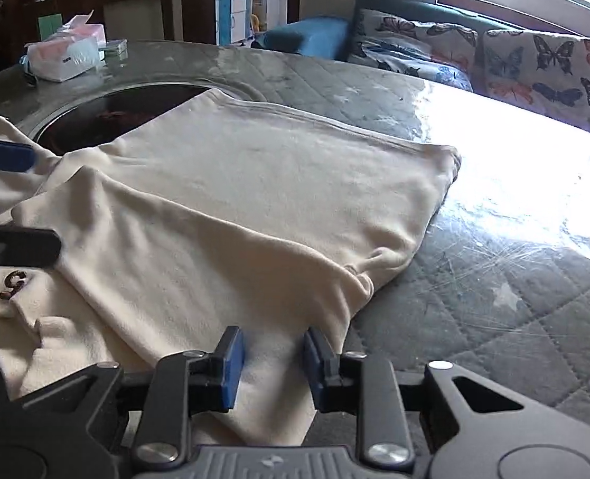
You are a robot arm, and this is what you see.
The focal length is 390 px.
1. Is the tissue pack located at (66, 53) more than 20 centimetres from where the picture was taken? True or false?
True
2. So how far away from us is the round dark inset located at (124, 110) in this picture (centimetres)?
It's about 41.5 centimetres away.
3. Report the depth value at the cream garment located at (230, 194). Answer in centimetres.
Roughly 27.0 centimetres from the viewpoint.
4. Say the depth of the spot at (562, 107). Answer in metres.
1.457 metres, roughly.
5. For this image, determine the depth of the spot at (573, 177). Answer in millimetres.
353 millimetres, roughly.
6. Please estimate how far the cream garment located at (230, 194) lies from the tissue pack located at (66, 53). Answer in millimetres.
I get 468 millimetres.
